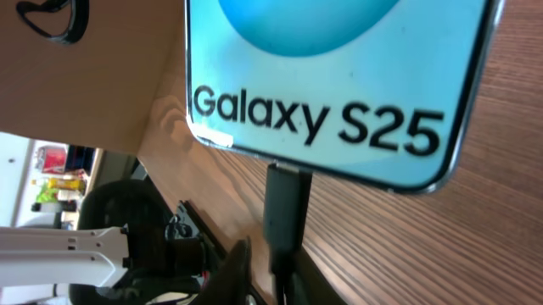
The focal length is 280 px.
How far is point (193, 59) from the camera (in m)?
0.08
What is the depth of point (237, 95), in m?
0.07
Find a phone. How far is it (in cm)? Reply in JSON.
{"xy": [333, 83], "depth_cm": 5.8}
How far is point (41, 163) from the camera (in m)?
1.87
